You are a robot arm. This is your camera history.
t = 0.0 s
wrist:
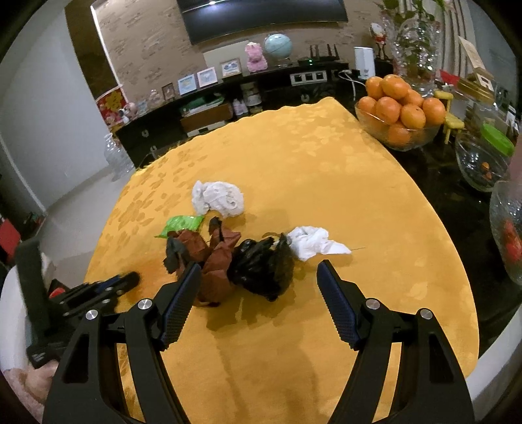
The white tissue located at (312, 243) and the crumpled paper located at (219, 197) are 5.3in apart.
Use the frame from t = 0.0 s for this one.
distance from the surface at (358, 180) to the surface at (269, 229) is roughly 6.0in
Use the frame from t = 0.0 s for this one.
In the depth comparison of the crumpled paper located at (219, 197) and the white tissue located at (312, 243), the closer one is the white tissue.
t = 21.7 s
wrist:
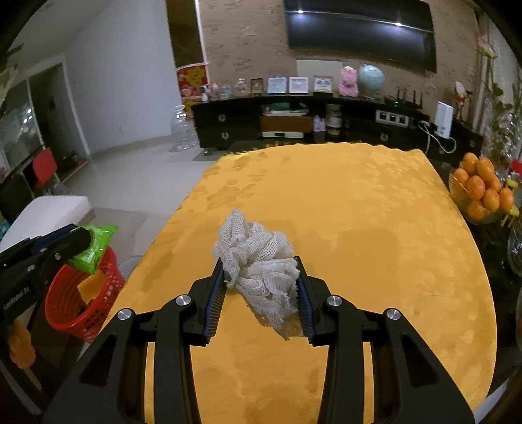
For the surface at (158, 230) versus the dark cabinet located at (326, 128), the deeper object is the dark cabinet located at (326, 128).
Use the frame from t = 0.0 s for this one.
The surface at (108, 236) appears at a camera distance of 13.0in.
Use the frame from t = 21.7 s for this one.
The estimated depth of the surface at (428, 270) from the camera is 8.3in.
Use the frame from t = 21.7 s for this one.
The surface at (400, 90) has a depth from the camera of 39.8in.
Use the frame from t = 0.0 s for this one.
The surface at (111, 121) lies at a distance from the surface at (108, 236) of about 70.9in.
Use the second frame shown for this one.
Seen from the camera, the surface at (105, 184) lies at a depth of 61.0in.
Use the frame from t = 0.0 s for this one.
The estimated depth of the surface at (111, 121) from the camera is 54.9in.
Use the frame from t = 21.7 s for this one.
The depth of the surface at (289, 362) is 6.4in.
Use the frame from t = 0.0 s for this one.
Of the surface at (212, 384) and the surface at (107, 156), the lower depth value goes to the surface at (212, 384).
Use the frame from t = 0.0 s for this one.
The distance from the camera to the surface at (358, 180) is 10.7in.
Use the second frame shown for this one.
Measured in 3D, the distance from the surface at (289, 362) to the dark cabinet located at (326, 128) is 60.4in.
